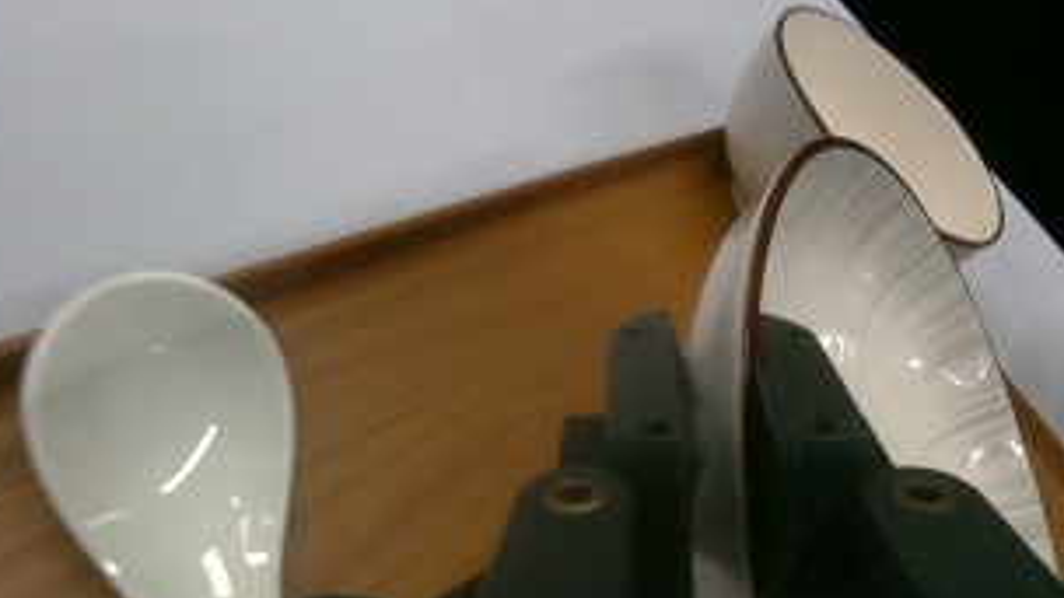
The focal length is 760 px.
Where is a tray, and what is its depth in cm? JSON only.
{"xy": [439, 319], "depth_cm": 20.3}
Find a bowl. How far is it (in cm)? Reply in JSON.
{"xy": [796, 92], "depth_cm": 24.8}
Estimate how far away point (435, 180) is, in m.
0.236
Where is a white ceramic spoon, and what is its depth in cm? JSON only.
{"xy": [155, 396], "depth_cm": 14.3}
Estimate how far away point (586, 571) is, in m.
0.061
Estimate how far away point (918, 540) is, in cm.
6.4
